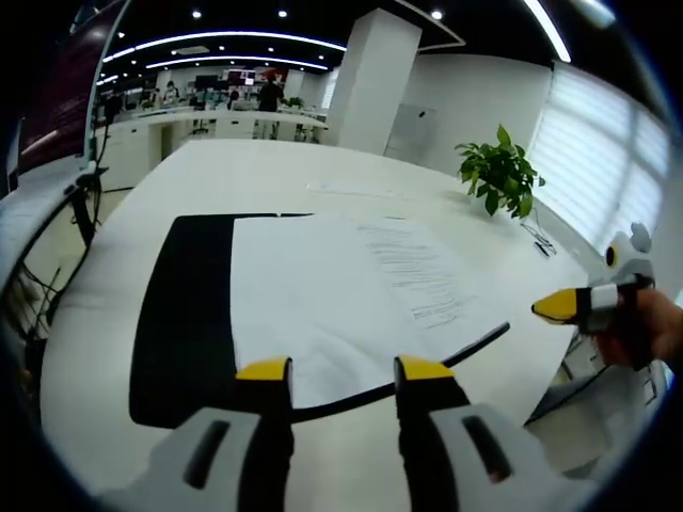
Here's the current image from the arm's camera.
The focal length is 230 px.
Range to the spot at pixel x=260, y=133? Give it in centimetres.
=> 394.3 centimetres
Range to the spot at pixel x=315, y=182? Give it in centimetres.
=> 53.7 centimetres
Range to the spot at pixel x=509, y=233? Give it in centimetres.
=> 71.7 centimetres
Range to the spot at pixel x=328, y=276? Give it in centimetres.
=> 27.2 centimetres
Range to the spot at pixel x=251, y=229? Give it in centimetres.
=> 31.5 centimetres
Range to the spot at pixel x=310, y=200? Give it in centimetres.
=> 45.0 centimetres
